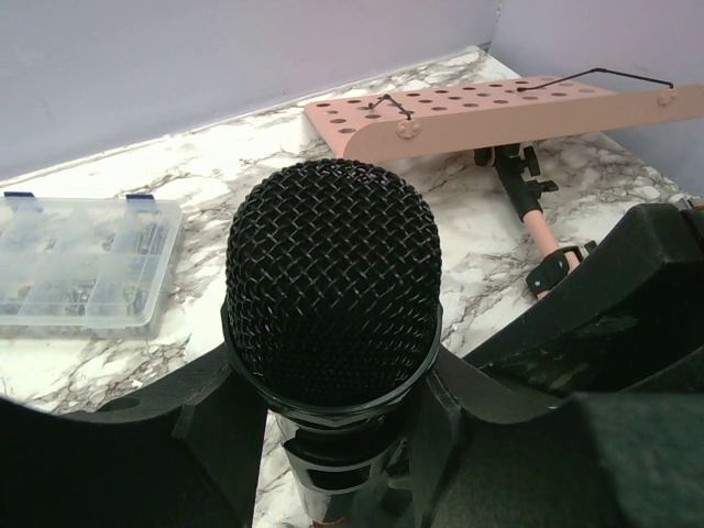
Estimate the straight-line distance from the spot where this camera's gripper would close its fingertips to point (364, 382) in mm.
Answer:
58

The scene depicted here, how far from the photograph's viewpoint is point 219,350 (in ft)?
0.355

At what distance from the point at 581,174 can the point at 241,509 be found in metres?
0.565

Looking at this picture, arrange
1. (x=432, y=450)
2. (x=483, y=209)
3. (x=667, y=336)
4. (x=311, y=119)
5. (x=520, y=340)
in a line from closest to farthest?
1. (x=432, y=450)
2. (x=667, y=336)
3. (x=520, y=340)
4. (x=483, y=209)
5. (x=311, y=119)

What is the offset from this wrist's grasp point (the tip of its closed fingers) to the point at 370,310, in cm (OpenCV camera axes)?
(1.0, -1.1, -6.4)

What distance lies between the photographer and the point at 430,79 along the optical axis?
657 mm

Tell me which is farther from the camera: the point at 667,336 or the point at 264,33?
the point at 264,33

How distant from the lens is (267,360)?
0.297ft

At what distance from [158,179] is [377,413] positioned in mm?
485

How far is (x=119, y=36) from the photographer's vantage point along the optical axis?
456 millimetres

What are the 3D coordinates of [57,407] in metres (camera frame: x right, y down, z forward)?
(-0.237, 0.110, 0.339)

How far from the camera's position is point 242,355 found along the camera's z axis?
0.312 ft

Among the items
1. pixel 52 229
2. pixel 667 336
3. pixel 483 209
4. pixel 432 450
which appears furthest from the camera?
pixel 483 209

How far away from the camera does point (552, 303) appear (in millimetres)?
136

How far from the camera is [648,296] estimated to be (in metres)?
0.113

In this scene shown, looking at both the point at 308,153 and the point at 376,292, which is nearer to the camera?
the point at 376,292

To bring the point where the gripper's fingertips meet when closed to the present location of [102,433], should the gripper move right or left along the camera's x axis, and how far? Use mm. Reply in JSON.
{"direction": "left", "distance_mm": 21}

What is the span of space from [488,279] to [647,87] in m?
0.373

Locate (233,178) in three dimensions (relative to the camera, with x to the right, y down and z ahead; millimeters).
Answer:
(-143, -106, 505)

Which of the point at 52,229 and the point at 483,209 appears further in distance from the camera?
the point at 483,209

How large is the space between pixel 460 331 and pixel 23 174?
0.522m

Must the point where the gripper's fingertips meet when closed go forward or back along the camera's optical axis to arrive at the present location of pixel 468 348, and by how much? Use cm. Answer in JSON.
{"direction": "forward", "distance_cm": 23.8}

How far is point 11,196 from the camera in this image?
0.415m

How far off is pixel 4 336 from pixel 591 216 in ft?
1.979

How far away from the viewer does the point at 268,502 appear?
30.7 centimetres

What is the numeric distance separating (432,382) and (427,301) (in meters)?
0.017

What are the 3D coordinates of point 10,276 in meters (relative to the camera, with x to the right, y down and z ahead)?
(-0.296, 0.006, 0.365)
